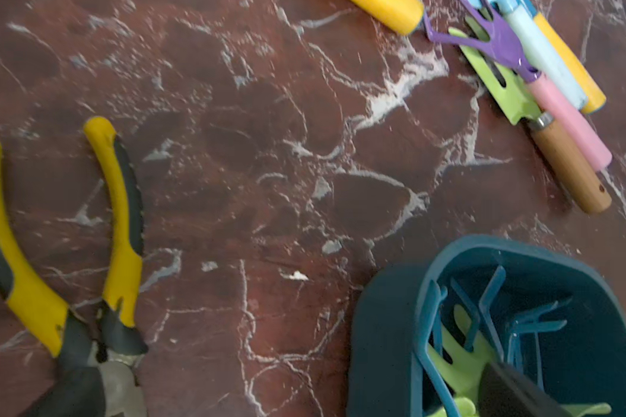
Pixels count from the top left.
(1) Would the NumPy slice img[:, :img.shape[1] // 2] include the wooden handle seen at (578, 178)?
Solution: no
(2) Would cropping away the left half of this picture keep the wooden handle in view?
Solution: yes
